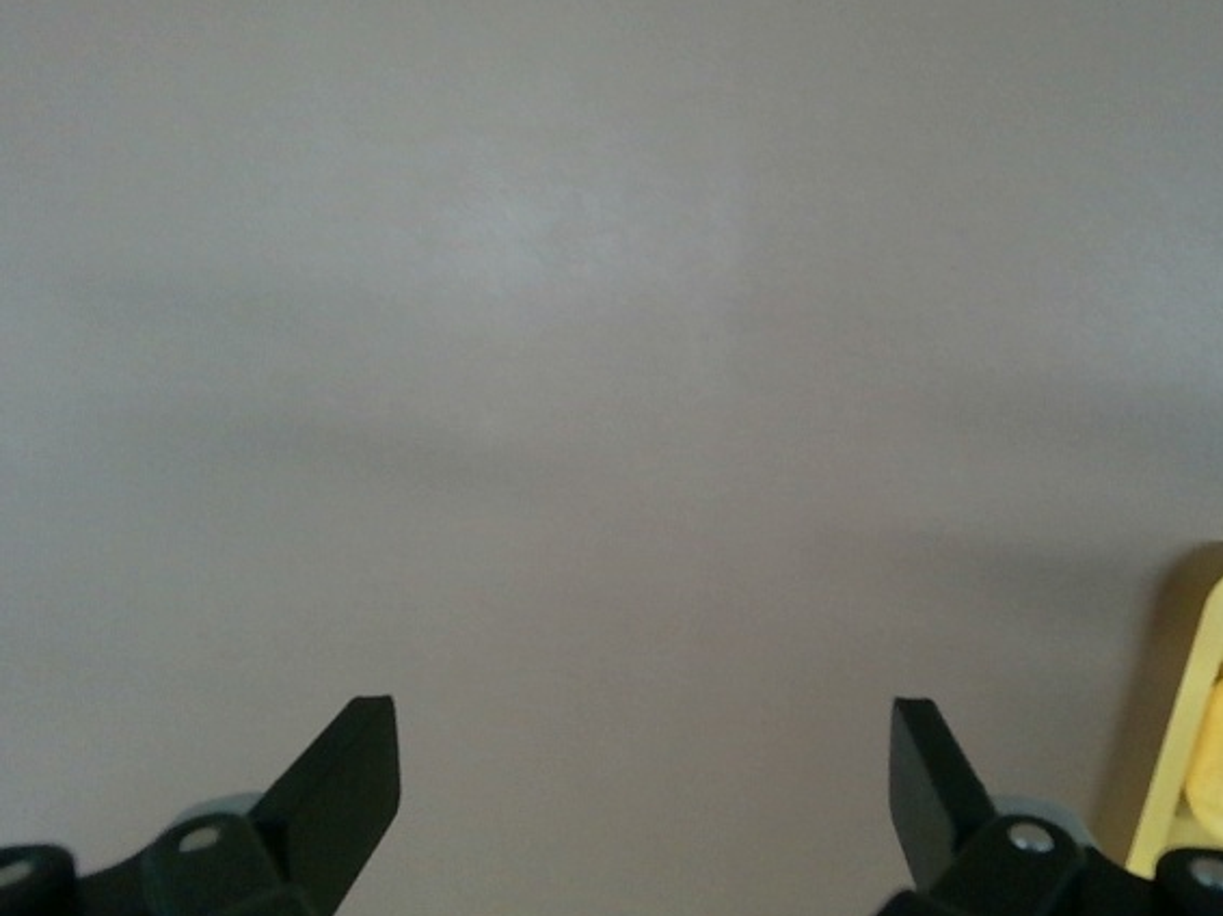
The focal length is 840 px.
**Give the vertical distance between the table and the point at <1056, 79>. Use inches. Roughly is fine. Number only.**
0

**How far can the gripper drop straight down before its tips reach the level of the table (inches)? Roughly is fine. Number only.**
13

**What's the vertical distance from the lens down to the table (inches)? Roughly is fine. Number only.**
19

